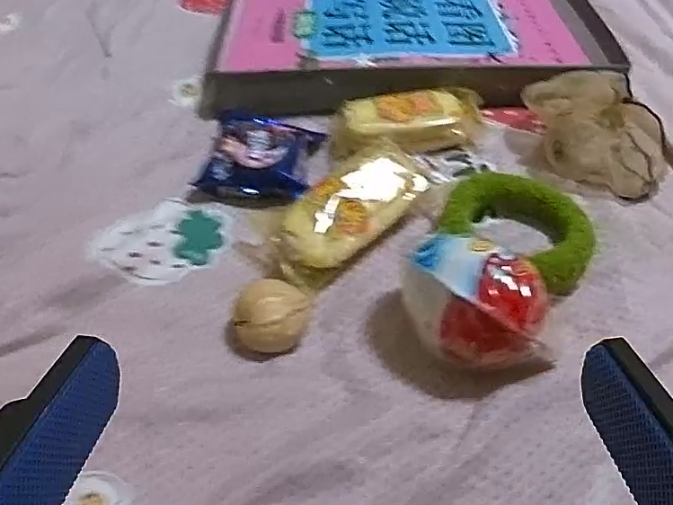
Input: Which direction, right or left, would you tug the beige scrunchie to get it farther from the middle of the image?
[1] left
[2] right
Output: 2
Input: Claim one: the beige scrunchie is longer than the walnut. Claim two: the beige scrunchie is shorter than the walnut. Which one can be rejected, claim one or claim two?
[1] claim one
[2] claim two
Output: 2
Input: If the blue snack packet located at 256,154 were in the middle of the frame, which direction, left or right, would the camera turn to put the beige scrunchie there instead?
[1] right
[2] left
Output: 1
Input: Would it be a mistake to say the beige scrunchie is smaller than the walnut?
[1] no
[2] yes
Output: 2
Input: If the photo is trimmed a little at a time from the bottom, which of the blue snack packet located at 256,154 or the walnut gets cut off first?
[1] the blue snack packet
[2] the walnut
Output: 2
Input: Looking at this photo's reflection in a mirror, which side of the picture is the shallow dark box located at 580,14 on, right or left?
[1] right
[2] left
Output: 2
